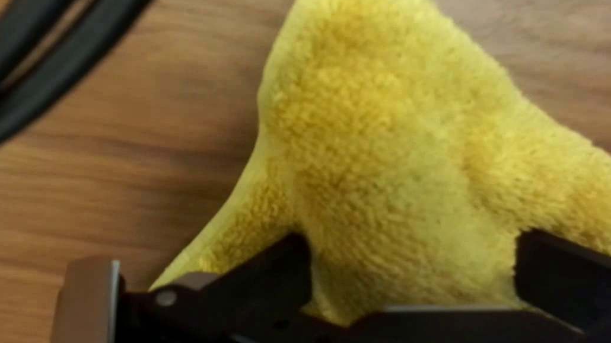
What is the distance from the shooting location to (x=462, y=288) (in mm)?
130

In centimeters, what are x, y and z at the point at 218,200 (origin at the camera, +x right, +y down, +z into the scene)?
(-3.0, 1.0, 15.4)

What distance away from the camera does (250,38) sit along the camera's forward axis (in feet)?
0.47

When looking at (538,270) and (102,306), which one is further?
(538,270)

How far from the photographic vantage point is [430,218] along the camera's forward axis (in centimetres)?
12.9

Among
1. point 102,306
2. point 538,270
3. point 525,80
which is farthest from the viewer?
point 525,80

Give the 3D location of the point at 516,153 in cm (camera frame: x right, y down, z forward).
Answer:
(6.4, -0.5, 12.9)

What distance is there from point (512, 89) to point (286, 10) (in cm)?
7.6

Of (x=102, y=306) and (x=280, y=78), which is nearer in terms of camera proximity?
(x=102, y=306)

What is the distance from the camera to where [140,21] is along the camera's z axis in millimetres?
144

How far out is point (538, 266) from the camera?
12.4 centimetres

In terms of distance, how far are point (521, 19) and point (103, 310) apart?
0.15 m

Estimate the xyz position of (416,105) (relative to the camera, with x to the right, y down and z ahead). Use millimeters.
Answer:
(33, -20, 129)

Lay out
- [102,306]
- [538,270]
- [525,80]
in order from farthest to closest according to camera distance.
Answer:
[525,80]
[538,270]
[102,306]

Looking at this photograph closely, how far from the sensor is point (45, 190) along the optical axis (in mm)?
154

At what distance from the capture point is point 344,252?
5.21 inches

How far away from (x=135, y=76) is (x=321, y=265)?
0.286ft

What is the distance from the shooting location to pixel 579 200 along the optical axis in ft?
0.41

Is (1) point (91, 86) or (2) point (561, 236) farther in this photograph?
(1) point (91, 86)

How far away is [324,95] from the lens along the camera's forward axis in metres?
0.13

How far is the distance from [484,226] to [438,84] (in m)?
0.05

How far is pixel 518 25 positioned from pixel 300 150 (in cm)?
8.4

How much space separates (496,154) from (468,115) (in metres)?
0.01
